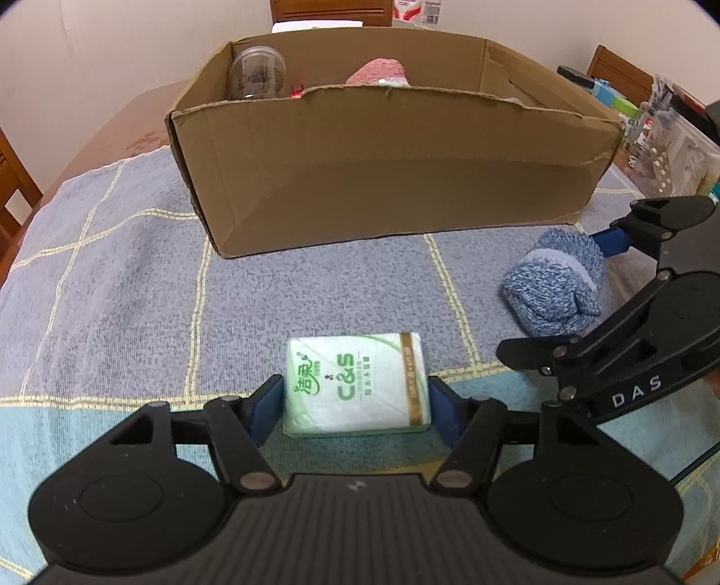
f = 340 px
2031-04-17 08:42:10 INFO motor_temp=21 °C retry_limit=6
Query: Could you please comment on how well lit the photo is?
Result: The photo is evenly and fairly brightly lit, so the main objects are easy to see.
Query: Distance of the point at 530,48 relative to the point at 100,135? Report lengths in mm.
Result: Somewhere around 1413 mm.
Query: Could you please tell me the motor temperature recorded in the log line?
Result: The recorded motor temperature is 21 °C.
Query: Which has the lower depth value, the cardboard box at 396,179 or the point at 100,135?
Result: The cardboard box at 396,179, it seems.
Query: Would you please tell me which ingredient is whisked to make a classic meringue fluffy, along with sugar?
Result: Egg whites
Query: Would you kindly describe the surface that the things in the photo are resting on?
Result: They are resting on a table covered with a blue-grey and teal cloth crossed by pale yellow lines.
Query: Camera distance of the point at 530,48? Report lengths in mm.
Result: Roughly 893 mm from the viewpoint.
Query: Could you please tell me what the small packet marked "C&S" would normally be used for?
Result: It looks like a packet of tissues, which are normally used for wiping hands or faces or blowing the nose.
